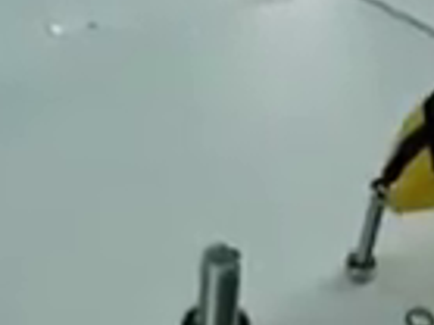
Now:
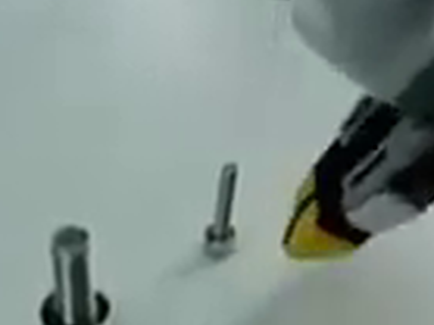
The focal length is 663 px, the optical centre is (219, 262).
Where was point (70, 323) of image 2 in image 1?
out of view
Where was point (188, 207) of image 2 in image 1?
[332, 230]
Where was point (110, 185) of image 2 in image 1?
[253, 203]
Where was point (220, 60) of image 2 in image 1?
[361, 86]
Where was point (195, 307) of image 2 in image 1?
out of view
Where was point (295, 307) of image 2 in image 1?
out of view
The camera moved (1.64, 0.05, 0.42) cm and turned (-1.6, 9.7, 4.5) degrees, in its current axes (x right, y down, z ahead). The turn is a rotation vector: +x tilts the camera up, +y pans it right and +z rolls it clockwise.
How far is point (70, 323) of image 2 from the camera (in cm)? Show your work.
Same point in image 1: out of view, so can't triangulate
Depth by eye ≈ 31.7 cm
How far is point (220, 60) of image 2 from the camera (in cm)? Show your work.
Same point in image 1: (361, 86)
Lens distortion: too large to triangulate
Depth by eye ≈ 57.9 cm
